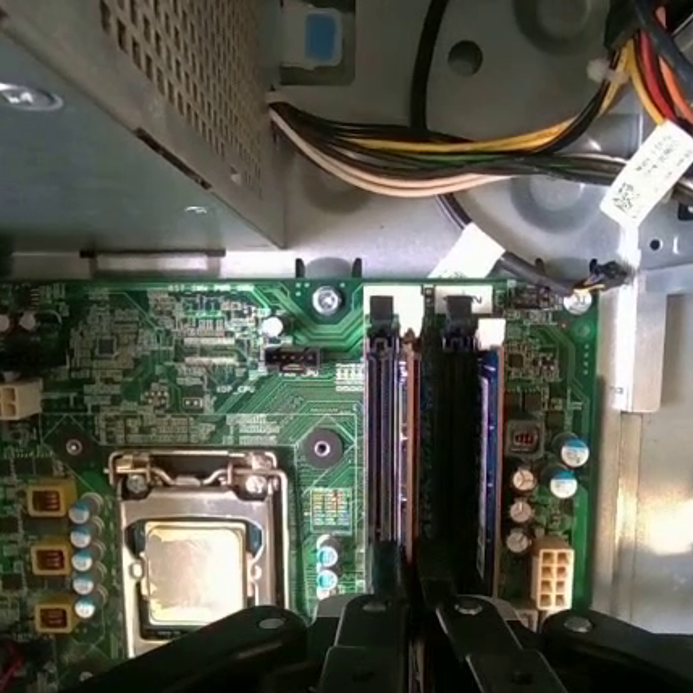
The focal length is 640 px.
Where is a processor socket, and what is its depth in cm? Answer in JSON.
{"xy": [202, 512], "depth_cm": 18.9}
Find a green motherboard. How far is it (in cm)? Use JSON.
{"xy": [94, 467], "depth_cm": 19.3}
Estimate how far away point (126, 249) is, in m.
0.187
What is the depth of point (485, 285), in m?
0.185
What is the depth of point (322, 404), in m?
0.189
